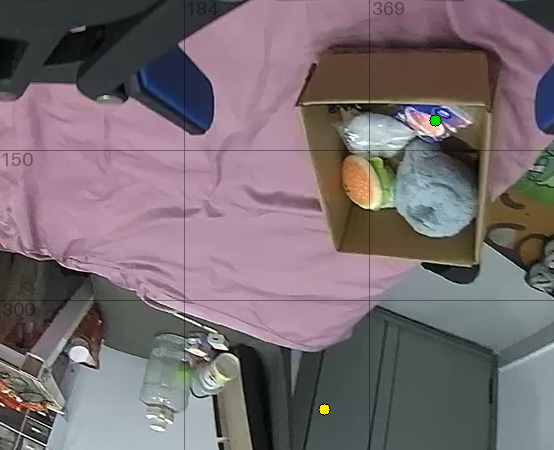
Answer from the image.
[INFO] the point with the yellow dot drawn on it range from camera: 145.1 centimetres
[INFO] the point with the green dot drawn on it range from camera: 42.3 centimetres
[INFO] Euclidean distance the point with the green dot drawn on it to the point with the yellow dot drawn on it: 122.7 centimetres
